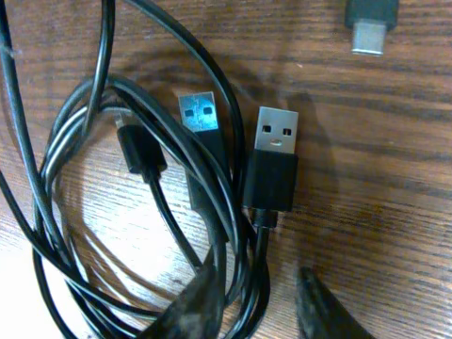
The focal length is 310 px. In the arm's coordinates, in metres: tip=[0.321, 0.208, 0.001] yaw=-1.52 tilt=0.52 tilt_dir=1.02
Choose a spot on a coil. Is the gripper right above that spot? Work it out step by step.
Coil: at (44, 209)
Spot straight below the gripper: (259, 280)
Offset right in the image ≈ -0.112 m
Offset up in the image ≈ 0.009 m
Image right, in the arm's axes = (cos(yaw), sin(yaw)) = (cos(-1.52), sin(-1.52)) = (0.051, -0.999)
Image up, in the arm's axes = (-sin(yaw), cos(yaw)) = (0.999, 0.051)
Move = offset right · image right + offset up · image up = -0.112 · (0.051, -0.999) + 0.009 · (0.999, 0.051) = (0.003, 0.112) m
Goal = tip + move = (0.321, 0.208) + (0.003, 0.112) = (0.324, 0.320) m
Length of the move = √(0.003² + 0.112²) = 0.112 m
Lined up (within 0.02 m)? 0.112 ≥ 0.02, so no
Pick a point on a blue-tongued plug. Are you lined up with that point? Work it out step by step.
Blue-tongued plug: at (202, 113)
Spot straight below the gripper: (259, 280)
Offset right in the image ≈ -0.020 m
Offset up in the image ≈ 0.052 m
Image right, in the arm's axes = (cos(yaw), sin(yaw)) = (cos(-1.52), sin(-1.52)) = (0.051, -0.999)
Image up, in the arm's axes = (-sin(yaw), cos(yaw)) = (0.999, 0.051)
Move = offset right · image right + offset up · image up = -0.020 · (0.051, -0.999) + 0.052 · (0.999, 0.051) = (0.051, 0.023) m
Goal = tip + move = (0.321, 0.208) + (0.051, 0.023) = (0.372, 0.231) m
Length of the move = √(0.051² + 0.023²) = 0.056 m
Lined up (within 0.02 m)? 0.056 ≥ 0.02, so no
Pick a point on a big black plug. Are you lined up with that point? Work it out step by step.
Big black plug: at (272, 159)
Spot straight below the gripper: (259, 280)
Offset right in the image ≈ 0.003 m
Offset up in the image ≈ 0.038 m
Image right, in the arm's axes = (cos(yaw), sin(yaw)) = (cos(-1.52), sin(-1.52)) = (0.051, -0.999)
Image up, in the arm's axes = (-sin(yaw), cos(yaw)) = (0.999, 0.051)
Move = offset right · image right + offset up · image up = 0.003 · (0.051, -0.999) + 0.038 · (0.999, 0.051) = (0.038, -0.001) m
Goal = tip + move = (0.321, 0.208) + (0.038, -0.001) = (0.359, 0.207) m
Length of the move = √(0.038² + (-0.001)²) = 0.038 m
Lined up (within 0.02 m)? 0.038 ≥ 0.02, so no
